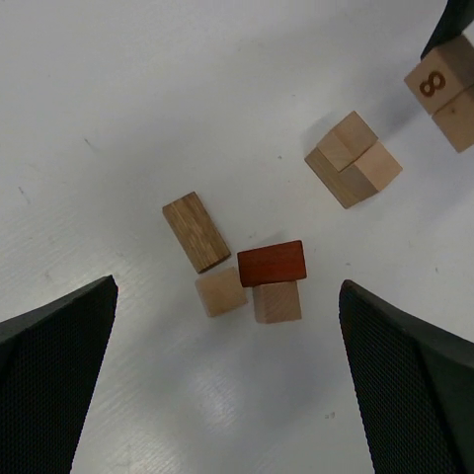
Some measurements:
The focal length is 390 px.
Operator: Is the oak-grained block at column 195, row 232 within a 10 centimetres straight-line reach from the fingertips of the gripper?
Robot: no
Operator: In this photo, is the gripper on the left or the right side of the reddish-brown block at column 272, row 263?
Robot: left
